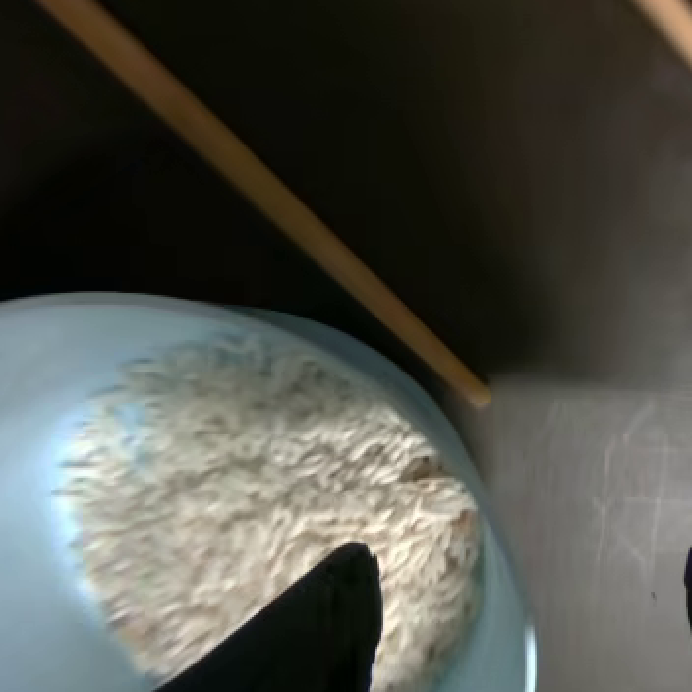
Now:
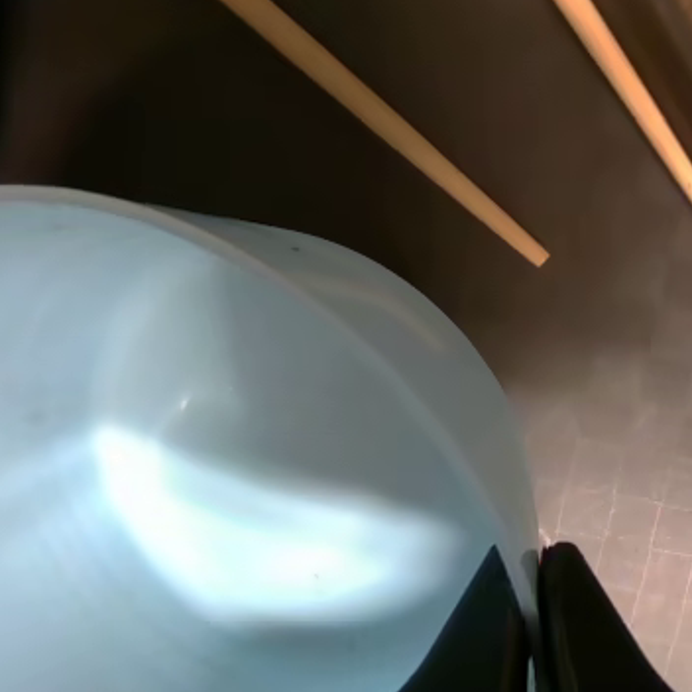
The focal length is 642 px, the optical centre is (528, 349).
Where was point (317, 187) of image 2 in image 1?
[331, 204]
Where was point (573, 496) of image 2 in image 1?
[666, 507]
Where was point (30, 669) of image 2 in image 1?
out of view
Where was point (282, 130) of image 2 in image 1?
[279, 142]
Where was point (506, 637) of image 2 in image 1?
on the gripper
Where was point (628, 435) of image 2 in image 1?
out of view
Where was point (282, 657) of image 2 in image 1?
out of view
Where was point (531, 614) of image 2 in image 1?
on the gripper
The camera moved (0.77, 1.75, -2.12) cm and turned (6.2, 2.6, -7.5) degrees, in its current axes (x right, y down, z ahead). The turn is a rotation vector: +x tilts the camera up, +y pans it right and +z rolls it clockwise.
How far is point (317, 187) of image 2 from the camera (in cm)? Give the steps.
Same point in image 1: (331, 204)
Lens distortion: small
Corrected for the turn = (331, 204) rotated by (-6.2, -2.6, 7.5) degrees = (319, 248)
Parallax in y = 248 - 187 = 61 px
Pixels from centre = 248 - 349 = -101 px
Depth = (focal length * move down - pixels from centre * move ahead) / parallax = (642 * 1.75 - (-101) * (-2.12)) / 61 = (1123.5 - 214.12) / 61 = 909.38 / 61 = 14.9 cm
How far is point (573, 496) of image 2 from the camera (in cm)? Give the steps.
Same point in image 1: (666, 507)
Lens distortion: small
Corrected for the turn = (666, 507) rotated by (-6.2, -2.6, 7.5) degrees = (613, 597)
Parallax in y = 597 - 496 = 101 px
Pixels from centre = 597 - 349 = 248 px
Depth = (focal length * move down - pixels from centre * move ahead) / parallax = (642 * 1.75 - 248 * (-2.12)) / 101 = (1123.5 - (-525.76)) / 101 = 1649.26 / 101 = 16.3 cm
